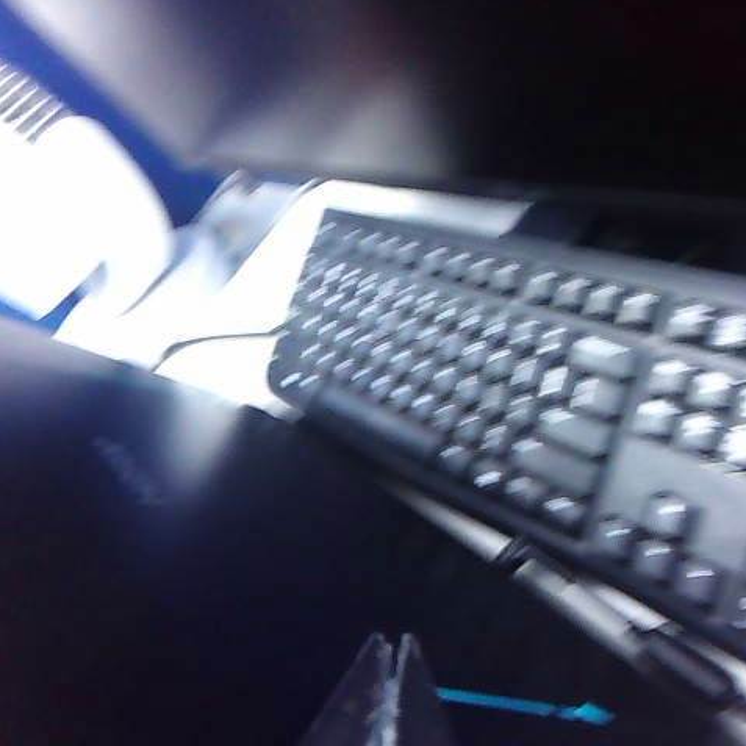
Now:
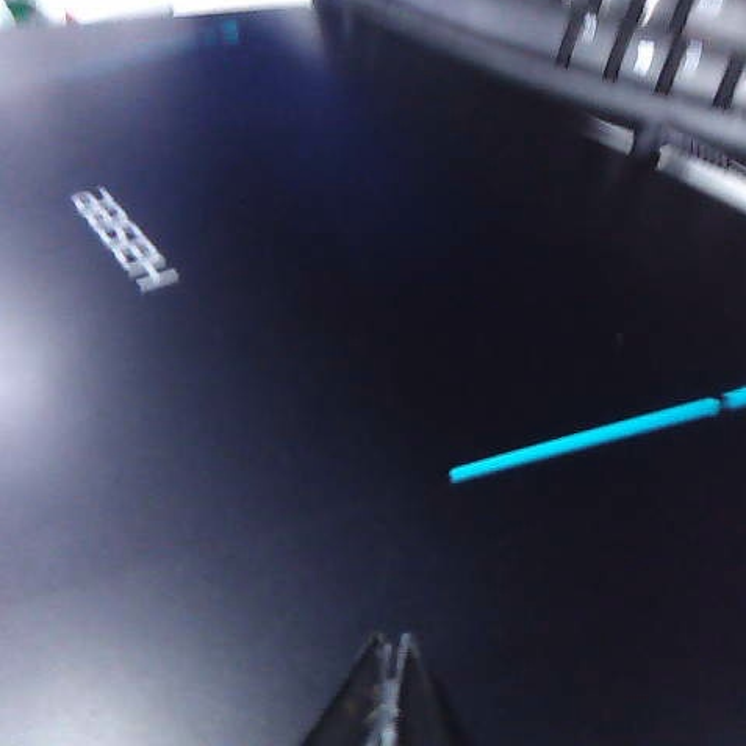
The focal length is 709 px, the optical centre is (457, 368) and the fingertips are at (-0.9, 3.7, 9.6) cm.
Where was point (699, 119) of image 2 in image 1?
[521, 522]
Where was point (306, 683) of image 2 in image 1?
out of view
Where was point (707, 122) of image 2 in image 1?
[526, 525]
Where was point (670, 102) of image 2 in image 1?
[501, 507]
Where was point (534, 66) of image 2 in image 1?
[412, 468]
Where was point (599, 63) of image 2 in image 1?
[456, 474]
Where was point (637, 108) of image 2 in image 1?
[480, 509]
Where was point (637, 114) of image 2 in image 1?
[479, 510]
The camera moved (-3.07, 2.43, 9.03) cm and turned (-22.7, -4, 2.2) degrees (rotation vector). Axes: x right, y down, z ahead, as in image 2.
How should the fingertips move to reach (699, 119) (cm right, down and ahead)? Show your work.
In image 1: (521, 522)
Lens distortion: small
Corrected for the turn = (521, 522) rotated by (22.7, 4, -2.2) degrees = (572, 234)
Shift in x = 572 - 699 = -127 px
Pixels from centre = 572 - 457 = 115 px
Depth = (focal length * move right - pixels from centre * move ahead) / shift = (709 * (-3.07) - 115 * 9.03) / (-127) = (-2176.63 - 1038.45) / (-127) = -3215.08 / (-127) = 25.3 cm
Right of the camera = (x - centre x) * depth / focal length = (699 - 457) * 25.3 / 709 = 8.6 cm
Down from the camera = (y - centre y) * depth / focal length = (119 - 368) * 25.3 / 709 = -8.9 cm
Offset = (right, down, depth) - fingertips = (8.6, -8.9, 25.3) - (-0.9, 3.7, 9.6) = (9.5, -12.6, 15.7) cm
Would closing now pinch that exact spot? no
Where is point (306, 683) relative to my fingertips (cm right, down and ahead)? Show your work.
In image 1: out of view, so can't triangulate
Depth by eye ~ 12.3 cm
Right of the camera = (x - centre x) * depth / focal length = (306 - 457) * 12.3 / 709 = -2.6 cm
Down from the camera = (y - centre y) * depth / focal length = (683 - 368) * 12.3 / 709 = 5.5 cm
Offset = (right, down, depth) - fingertips = (-2.6, 5.5, 12.3) - (-0.9, 3.7, 9.6) = (-1.7, 1.8, 2.7) cm
Would closing now pinch that exact spot? no
